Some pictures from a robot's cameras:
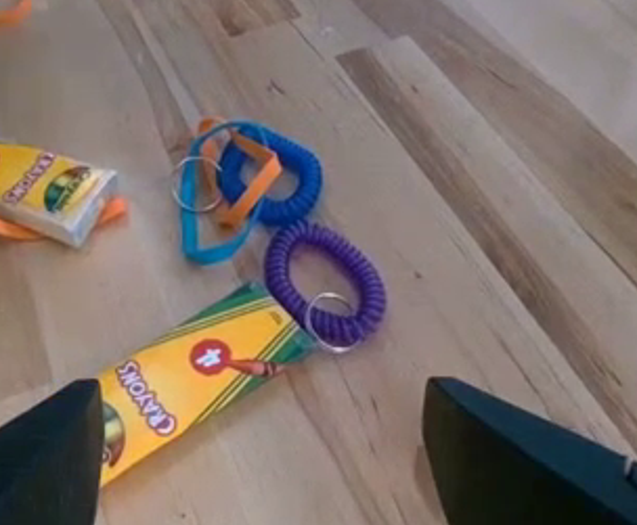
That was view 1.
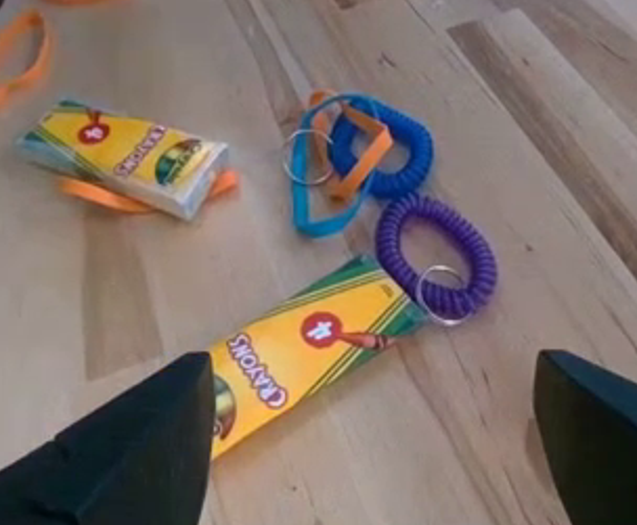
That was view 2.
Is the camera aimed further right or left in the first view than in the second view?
right
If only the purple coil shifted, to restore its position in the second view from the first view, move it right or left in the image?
right
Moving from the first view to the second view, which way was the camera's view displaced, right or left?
left
